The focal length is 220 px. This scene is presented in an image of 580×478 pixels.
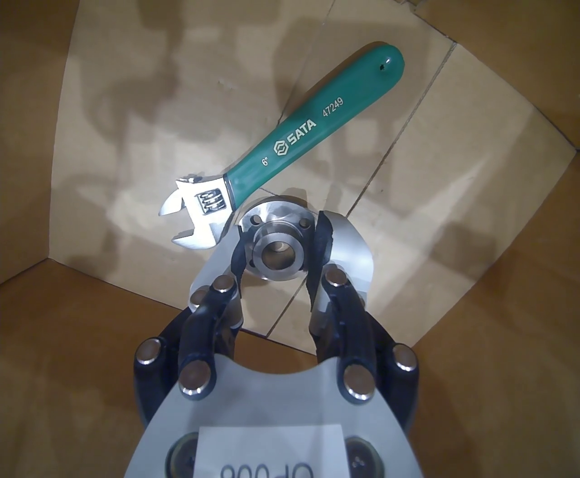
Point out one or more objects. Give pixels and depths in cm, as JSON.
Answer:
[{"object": "adjustable wrench", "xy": [291, 139], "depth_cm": 11.3}, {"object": "box floor", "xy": [135, 135], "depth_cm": 11.8}, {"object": "round steel flange", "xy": [276, 245], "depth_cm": 12.2}]

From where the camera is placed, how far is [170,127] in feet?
0.384

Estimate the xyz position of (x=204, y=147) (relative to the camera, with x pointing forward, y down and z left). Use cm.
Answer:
(12.1, -5.0, 4.3)

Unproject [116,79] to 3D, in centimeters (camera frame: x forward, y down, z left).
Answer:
(10.7, -8.3, 8.6)

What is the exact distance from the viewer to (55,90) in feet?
0.347

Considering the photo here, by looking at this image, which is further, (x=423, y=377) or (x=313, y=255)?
(x=423, y=377)

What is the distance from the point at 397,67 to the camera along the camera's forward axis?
0.100m

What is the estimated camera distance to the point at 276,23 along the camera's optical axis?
0.098 metres

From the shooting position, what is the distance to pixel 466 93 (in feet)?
0.354

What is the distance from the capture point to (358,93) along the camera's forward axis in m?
0.105

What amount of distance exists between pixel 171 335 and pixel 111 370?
0.074m

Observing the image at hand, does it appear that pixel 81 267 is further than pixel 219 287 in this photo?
Yes

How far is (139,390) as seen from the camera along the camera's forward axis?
61 millimetres

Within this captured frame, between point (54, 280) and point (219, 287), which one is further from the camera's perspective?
point (54, 280)

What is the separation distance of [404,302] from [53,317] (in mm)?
230

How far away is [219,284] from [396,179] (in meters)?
0.116

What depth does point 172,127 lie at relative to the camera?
11.7 cm
